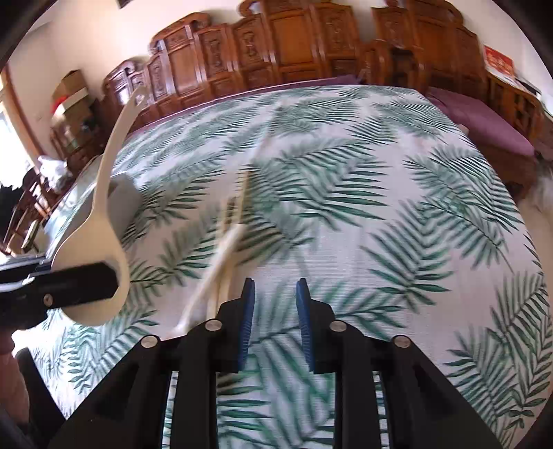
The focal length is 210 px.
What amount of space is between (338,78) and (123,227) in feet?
3.66

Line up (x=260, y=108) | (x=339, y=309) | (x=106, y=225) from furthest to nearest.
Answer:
1. (x=260, y=108)
2. (x=339, y=309)
3. (x=106, y=225)

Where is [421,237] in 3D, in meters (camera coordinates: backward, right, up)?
(-0.151, 0.125, -0.004)

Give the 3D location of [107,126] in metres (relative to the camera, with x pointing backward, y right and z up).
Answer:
(-1.350, -1.586, 1.005)

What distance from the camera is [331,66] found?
835 mm

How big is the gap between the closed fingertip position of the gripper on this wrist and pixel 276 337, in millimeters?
35

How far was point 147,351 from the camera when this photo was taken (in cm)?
5.8

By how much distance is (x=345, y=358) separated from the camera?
0.196 ft

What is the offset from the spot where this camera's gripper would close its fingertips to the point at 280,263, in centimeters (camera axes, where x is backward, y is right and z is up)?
(-4.1, 0.3, 1.2)

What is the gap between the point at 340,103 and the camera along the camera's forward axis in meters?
0.35

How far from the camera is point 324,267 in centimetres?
15.8

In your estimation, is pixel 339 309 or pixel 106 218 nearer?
pixel 106 218

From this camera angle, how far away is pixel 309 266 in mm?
162

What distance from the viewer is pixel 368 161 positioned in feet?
0.74

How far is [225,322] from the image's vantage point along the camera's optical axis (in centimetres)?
8.2

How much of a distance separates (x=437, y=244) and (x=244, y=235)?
0.17m

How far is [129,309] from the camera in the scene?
0.17m

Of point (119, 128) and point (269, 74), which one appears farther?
point (269, 74)

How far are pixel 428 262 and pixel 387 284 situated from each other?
0.04m

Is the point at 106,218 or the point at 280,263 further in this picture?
the point at 280,263

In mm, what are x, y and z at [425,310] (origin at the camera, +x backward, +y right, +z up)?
(-116, 107, -55)

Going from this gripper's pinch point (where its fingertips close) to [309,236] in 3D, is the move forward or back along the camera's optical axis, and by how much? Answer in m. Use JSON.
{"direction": "forward", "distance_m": 0.050}

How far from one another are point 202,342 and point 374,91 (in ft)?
1.85

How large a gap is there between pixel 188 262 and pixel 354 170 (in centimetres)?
20.0

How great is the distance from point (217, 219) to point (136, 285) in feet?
0.39

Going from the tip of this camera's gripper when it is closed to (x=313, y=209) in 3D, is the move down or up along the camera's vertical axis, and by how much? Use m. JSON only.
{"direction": "up", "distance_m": 0.058}

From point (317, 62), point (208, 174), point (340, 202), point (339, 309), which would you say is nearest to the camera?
point (339, 309)
